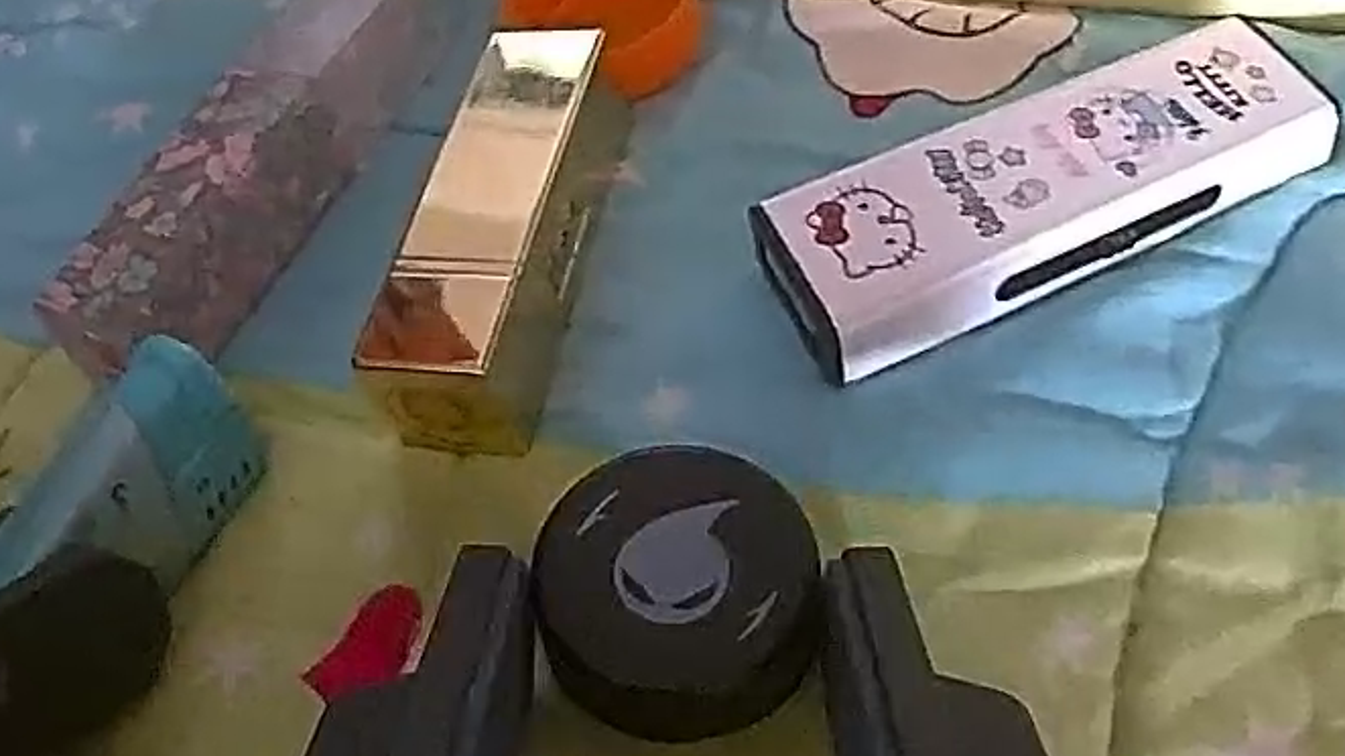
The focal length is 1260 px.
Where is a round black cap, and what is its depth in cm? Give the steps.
Location: (675, 628)
Edges: (659, 448), (702, 740)
Span in the image = √((702 - 659)² + (740 - 448)²) = 295 px
Actual span ≈ 3.0 cm
Depth = focal length × actual span / span in the image = 1260 × 3.0 / 295 = 12.8 cm
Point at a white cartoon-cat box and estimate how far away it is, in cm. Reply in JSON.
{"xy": [1055, 192], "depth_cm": 15.0}
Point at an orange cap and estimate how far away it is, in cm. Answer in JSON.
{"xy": [608, 9], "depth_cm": 19.2}
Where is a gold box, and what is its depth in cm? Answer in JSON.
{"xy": [486, 253], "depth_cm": 15.2}
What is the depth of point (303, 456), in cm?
15.6
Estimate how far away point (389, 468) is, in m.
0.153
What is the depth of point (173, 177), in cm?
17.1
